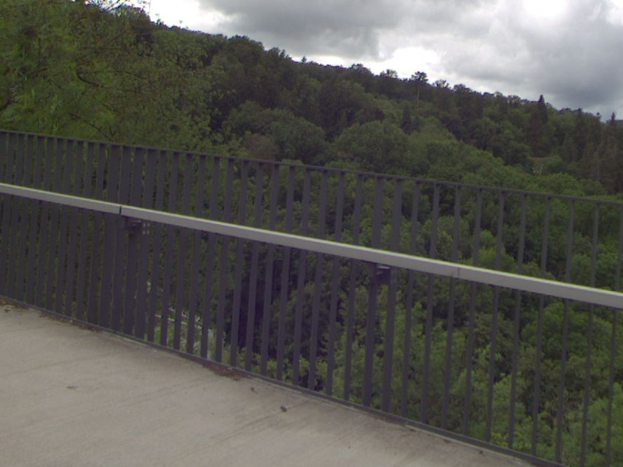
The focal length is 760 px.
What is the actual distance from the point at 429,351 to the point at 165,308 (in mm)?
25389

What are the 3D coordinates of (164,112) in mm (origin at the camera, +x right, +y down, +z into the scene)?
(-2381, -1892, 12285)

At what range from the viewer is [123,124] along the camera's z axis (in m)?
12.1

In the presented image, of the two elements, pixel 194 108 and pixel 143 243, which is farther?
pixel 194 108

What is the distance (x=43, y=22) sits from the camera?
817 cm

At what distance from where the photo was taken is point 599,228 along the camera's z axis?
12.2ft

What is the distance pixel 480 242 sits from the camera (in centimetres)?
400

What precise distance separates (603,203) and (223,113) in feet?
30.5

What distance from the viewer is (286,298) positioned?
4626mm

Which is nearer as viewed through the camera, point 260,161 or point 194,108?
point 260,161

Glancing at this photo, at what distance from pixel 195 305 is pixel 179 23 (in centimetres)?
501

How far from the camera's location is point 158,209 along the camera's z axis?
5.21m

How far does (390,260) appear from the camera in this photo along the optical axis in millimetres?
4110

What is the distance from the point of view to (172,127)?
13.0 meters

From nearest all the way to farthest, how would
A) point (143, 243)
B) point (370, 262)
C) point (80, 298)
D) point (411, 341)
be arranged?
point (370, 262)
point (143, 243)
point (80, 298)
point (411, 341)

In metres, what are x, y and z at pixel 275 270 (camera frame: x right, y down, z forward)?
(-0.22, 0.22, 4.81)

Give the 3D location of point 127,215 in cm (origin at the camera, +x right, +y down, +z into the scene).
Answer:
(-123, -12, 511)

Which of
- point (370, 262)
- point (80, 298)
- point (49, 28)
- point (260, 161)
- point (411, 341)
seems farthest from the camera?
point (411, 341)

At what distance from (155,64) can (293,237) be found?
7878mm

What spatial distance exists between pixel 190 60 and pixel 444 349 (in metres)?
25.8

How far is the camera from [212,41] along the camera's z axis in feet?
40.0

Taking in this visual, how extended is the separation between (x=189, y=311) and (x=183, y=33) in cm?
452

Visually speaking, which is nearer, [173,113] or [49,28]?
[49,28]
